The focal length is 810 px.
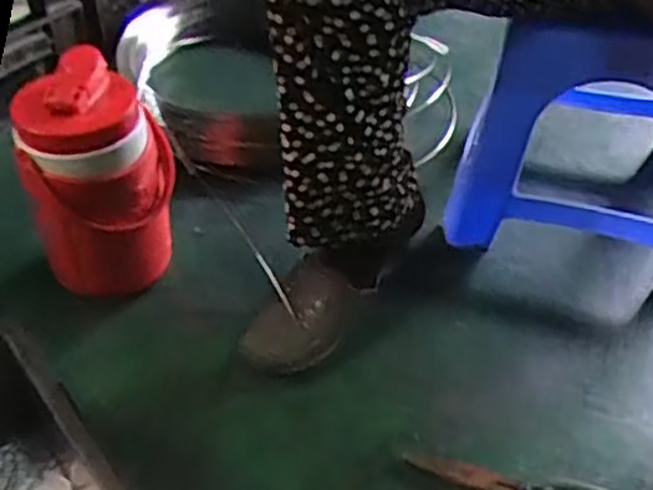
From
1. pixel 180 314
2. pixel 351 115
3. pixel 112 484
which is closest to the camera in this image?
pixel 112 484

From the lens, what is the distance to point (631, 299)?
843mm

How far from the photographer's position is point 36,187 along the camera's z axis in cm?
72.0

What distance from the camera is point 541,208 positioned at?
829mm

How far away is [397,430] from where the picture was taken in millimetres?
705

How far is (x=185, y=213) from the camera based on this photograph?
915 mm

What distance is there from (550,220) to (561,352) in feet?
0.469

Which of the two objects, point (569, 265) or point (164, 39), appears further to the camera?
point (164, 39)

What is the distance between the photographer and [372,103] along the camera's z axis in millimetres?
668

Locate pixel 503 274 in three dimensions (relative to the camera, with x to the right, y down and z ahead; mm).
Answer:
(187, 31, 850)

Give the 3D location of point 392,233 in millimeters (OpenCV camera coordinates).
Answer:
(63, -11, 776)

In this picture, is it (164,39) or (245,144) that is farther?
(164,39)

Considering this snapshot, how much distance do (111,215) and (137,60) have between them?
38.6 cm

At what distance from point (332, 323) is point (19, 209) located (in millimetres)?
324

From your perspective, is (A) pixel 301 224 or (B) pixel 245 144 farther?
(B) pixel 245 144

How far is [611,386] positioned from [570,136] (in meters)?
0.518

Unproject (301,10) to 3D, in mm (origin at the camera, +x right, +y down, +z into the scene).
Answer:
(-18, -169, 587)

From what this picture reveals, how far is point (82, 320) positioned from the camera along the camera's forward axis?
0.808 metres

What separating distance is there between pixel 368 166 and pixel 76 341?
0.343 metres

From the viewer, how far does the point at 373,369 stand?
0.761 meters

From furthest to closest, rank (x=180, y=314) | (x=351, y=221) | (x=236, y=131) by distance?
(x=236, y=131)
(x=180, y=314)
(x=351, y=221)

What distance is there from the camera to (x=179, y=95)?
1.142m

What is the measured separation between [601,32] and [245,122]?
44.2 centimetres
